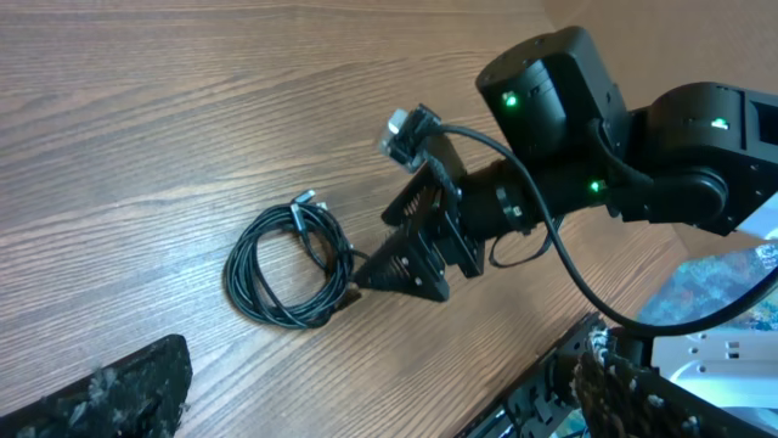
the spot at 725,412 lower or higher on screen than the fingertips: lower
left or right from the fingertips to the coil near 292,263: left
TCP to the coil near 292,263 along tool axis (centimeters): 29
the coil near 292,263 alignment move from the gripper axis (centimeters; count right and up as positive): [-11, -16]
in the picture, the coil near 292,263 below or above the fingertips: above
